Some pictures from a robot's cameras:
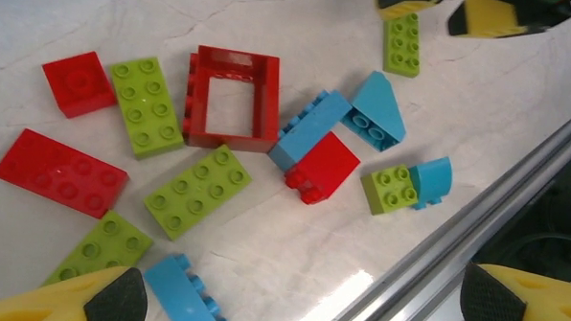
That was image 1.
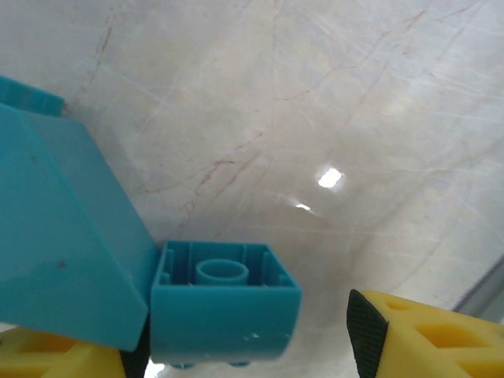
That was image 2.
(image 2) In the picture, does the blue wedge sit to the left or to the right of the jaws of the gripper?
Left.

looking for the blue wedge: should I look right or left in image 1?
Right.

